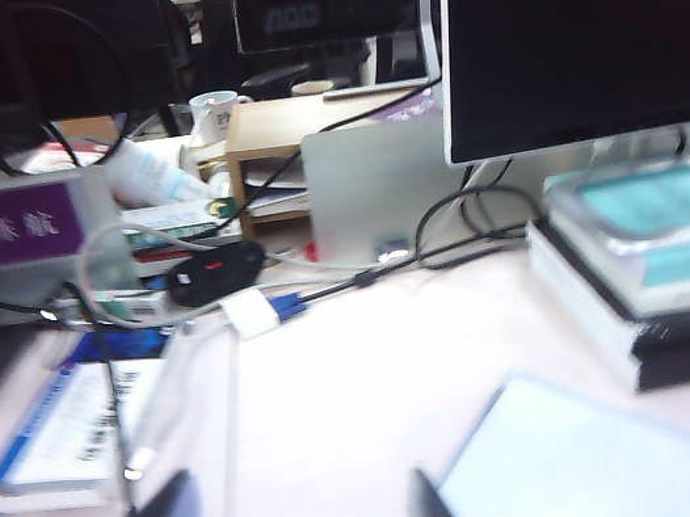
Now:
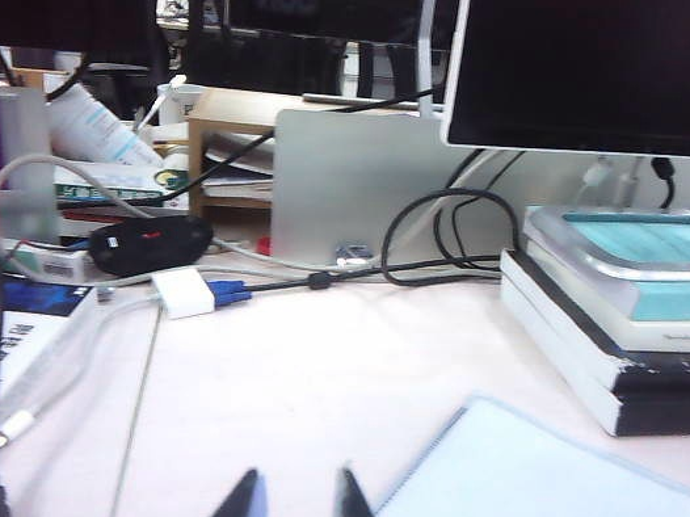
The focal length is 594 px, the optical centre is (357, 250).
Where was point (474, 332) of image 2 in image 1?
[508, 306]
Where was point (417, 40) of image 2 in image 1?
[420, 26]
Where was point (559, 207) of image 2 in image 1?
[575, 177]
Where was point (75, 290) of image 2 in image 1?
[163, 330]
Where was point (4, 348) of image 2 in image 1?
[119, 396]
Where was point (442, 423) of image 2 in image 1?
[484, 402]
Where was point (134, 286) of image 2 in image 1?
[209, 313]
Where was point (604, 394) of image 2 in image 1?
[624, 356]
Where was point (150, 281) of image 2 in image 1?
[220, 307]
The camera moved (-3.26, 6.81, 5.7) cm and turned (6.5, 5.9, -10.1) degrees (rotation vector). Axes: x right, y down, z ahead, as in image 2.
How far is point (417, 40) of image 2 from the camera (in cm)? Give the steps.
Same point in image 1: (420, 26)
Lens distortion: small
With the camera's turn undone = (420, 26) rotated by (-6.5, -5.9, 10.1) degrees = (389, 110)
Disparity in y = 110 - 40 = 70 px
Pixels from centre = 110 - 250 = -140 px
Depth = (focal length * move down - pixels from centre * move ahead) / disparity = (594 * 6.81 - (-140) * 5.7) / 70 = (4045.14 - (-798)) / 70 = 4843.14 / 70 = 69.2 cm
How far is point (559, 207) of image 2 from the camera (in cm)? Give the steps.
Same point in image 1: (575, 177)
Lens distortion: small
With the camera's turn undone = (575, 177) rotated by (-6.5, -5.9, 10.1) degrees = (511, 278)
Disparity in y = 278 - 207 = 71 px
Pixels from centre = 278 - 250 = 28 px
Depth = (focal length * move down - pixels from centre * move ahead) / disparity = (594 * 6.81 - 28 * 5.7) / 71 = (4045.14 - 159.6) / 71 = 3885.54 / 71 = 54.7 cm
